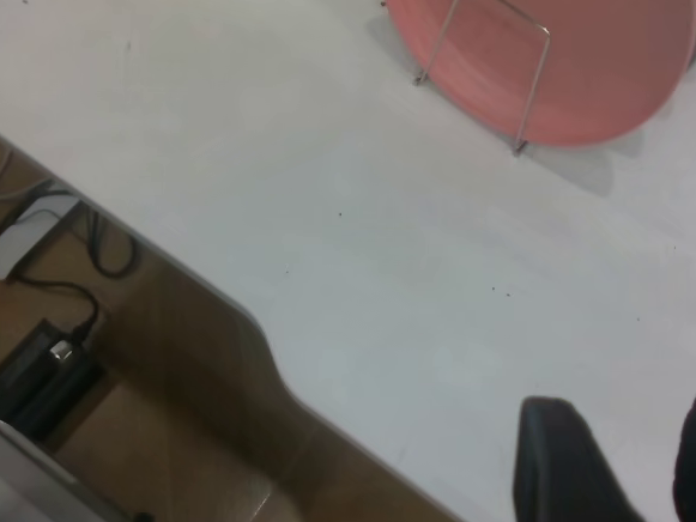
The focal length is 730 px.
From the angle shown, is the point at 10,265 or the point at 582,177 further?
the point at 10,265

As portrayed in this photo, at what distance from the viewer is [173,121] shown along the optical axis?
482 millimetres

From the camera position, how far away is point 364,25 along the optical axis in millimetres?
519

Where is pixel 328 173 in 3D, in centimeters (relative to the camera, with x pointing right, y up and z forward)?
(-1.2, 5.7, 47.4)

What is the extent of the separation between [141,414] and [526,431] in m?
1.126

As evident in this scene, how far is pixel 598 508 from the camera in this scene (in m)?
0.091

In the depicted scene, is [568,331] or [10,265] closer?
[568,331]

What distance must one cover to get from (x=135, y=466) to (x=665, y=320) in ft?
2.985

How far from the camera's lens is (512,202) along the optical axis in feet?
1.547

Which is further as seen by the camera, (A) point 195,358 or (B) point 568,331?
(A) point 195,358

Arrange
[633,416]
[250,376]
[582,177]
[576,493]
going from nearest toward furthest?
[576,493] → [633,416] → [582,177] → [250,376]

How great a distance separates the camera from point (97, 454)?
114.0cm

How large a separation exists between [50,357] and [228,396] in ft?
0.933

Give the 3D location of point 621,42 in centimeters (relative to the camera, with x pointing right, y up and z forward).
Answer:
(15.2, 12.2, 41.5)

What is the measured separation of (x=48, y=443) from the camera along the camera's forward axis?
113.8 centimetres

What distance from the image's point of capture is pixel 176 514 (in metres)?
1.110

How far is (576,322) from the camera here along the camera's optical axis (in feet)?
1.453

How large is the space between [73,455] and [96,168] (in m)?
0.811

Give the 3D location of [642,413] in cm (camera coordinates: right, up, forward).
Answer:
(16.9, -8.8, 42.4)

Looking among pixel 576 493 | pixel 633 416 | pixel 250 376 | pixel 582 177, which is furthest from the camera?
pixel 250 376

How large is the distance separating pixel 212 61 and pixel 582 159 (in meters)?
0.257

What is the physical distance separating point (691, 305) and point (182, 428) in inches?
34.75

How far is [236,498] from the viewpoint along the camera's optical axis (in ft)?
3.674
